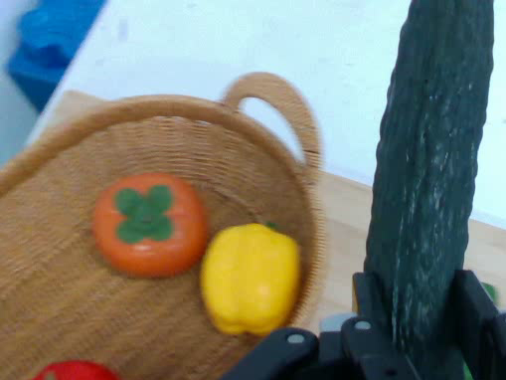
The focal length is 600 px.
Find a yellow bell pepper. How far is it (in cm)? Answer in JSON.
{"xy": [251, 277], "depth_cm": 44.4}
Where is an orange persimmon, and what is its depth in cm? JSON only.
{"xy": [150, 226], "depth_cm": 46.7}
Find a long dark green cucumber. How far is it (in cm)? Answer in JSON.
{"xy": [432, 178], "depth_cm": 17.7}
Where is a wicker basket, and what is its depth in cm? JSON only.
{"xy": [60, 297], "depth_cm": 51.4}
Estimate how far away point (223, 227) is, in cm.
53.7
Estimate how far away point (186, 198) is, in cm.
47.7
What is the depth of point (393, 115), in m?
0.19
